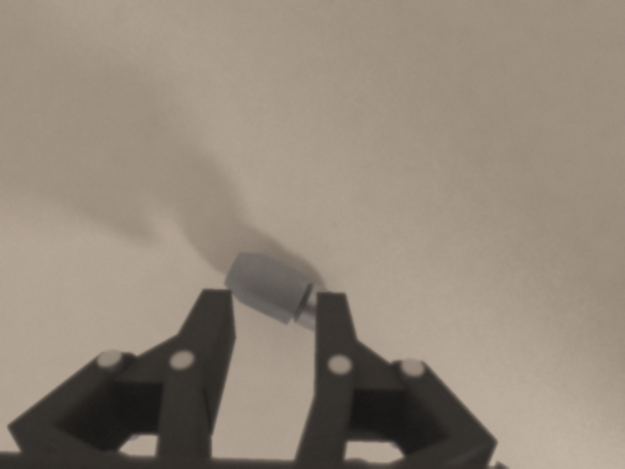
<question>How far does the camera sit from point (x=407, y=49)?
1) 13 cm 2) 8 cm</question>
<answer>1)</answer>
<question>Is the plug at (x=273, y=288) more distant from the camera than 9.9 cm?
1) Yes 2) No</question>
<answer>1)</answer>
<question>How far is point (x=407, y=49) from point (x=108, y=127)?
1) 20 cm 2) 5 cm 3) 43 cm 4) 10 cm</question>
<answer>4)</answer>
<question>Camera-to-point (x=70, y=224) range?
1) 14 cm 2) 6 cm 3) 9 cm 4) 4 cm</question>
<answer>1)</answer>
